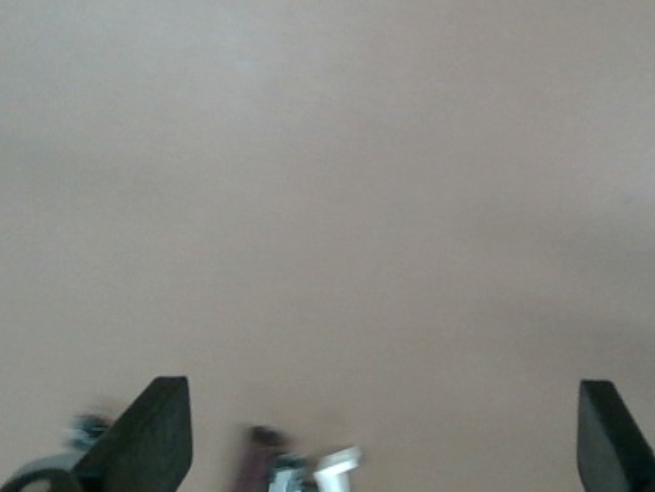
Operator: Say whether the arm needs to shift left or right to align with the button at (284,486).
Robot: left
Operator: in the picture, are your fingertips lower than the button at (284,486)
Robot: no
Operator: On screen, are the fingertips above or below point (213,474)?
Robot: above
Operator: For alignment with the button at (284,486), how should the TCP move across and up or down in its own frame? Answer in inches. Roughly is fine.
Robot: left: 4 inches / down: 9 inches
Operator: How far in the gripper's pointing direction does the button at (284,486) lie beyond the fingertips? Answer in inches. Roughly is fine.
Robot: roughly 14 inches
